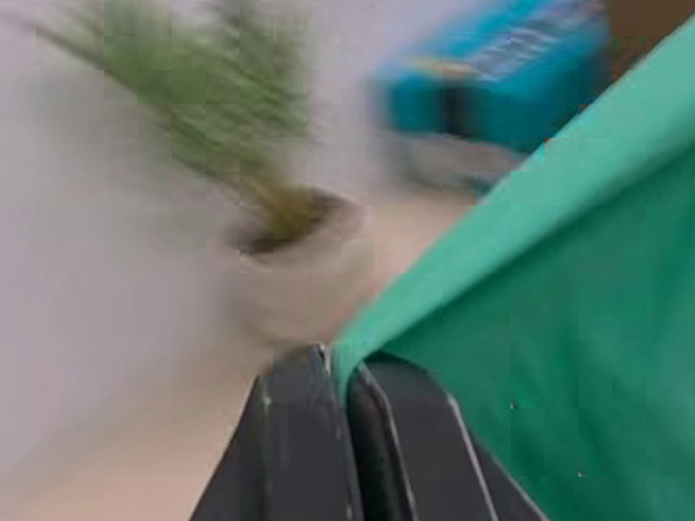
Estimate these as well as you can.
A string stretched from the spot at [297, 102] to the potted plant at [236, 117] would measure 5 cm.
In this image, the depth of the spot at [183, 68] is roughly 49 cm.
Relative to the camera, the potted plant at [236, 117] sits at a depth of 49 cm.
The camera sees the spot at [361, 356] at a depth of 9 cm.
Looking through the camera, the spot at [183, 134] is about 52 cm away.
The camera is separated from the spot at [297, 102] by 52 cm.
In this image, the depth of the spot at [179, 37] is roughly 50 cm.
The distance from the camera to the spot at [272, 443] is 7 cm.
